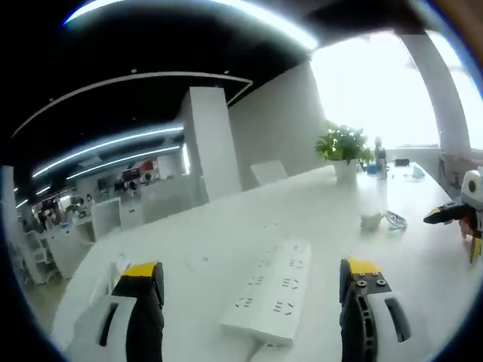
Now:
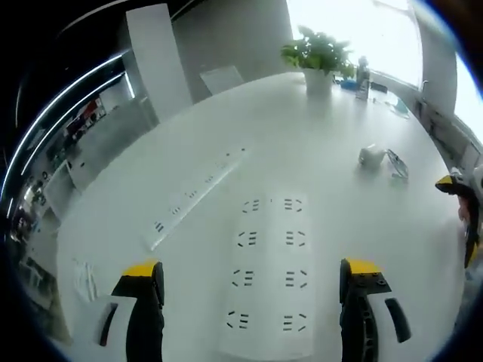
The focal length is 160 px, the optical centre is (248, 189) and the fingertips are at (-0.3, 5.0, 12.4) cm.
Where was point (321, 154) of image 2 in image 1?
[334, 225]
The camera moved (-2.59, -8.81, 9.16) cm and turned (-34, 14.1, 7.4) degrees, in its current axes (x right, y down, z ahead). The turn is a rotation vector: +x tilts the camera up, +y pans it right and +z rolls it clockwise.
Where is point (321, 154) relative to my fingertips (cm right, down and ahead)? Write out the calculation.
In image 1: (334, 225)
Lens distortion: too large to triangulate
Depth by eye ≈ 28.8 cm
Right of the camera ≈ 14.5 cm
Down from the camera ≈ -6.9 cm
From the fingertips = (right, down, depth) - fingertips = (14.5, -6.9, 28.8) - (-0.3, 5.0, 12.4) = (14.8, -11.9, 16.4) cm
Between the fingers? no
